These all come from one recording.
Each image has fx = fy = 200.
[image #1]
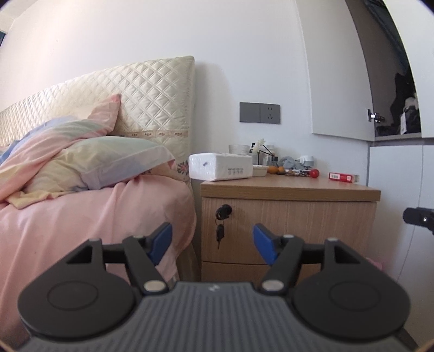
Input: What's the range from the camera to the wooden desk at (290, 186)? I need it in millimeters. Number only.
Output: 352
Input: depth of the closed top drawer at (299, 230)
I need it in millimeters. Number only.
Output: 366
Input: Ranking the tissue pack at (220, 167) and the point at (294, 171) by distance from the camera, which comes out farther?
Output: point at (294, 171)
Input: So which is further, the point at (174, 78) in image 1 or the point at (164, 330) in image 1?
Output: point at (174, 78) in image 1
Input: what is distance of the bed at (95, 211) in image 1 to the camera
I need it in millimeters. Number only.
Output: 239
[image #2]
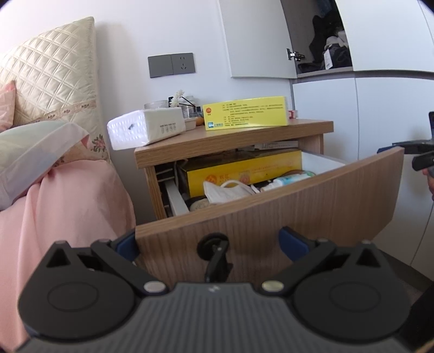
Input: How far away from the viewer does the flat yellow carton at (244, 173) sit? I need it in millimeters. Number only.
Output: 354
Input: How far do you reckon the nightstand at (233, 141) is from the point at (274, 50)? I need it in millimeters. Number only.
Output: 703
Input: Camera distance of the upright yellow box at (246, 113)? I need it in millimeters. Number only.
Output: 338
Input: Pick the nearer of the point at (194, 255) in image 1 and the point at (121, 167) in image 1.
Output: point at (121, 167) in image 1
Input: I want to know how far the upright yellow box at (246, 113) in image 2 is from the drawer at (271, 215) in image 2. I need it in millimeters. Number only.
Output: 250
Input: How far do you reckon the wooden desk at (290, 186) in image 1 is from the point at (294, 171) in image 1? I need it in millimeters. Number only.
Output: 313
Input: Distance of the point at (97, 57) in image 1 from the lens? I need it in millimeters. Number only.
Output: 788
